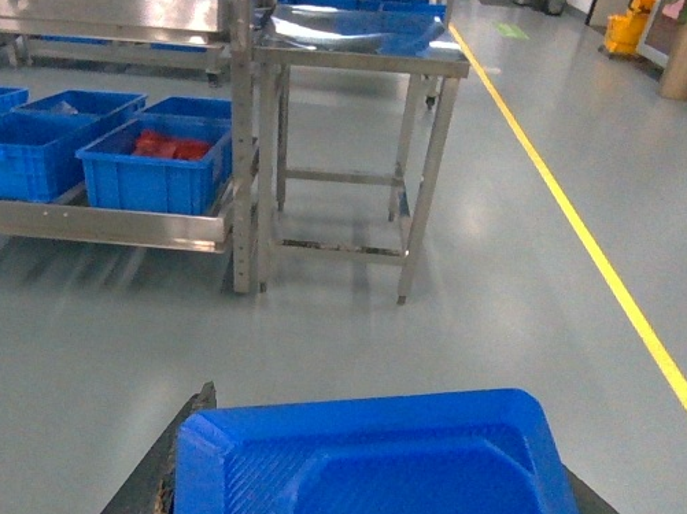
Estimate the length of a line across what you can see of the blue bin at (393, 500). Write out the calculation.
Real size ≈ 4.7 cm
Opposite edges: (176, 500), (573, 500)
Size in pixels = 573 - 176 = 397 px
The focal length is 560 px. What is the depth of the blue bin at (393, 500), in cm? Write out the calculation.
Depth = focal length * real size / size in pixels = 560 * 4.7 / 397 = 6.6 cm
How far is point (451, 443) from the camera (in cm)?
6.7
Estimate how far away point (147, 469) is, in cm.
7.6
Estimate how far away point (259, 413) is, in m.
0.071
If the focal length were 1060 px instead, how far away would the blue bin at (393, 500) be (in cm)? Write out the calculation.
Depth = focal length * real size / size in pixels = 1060 * 4.7 / 397 = 12.5 cm
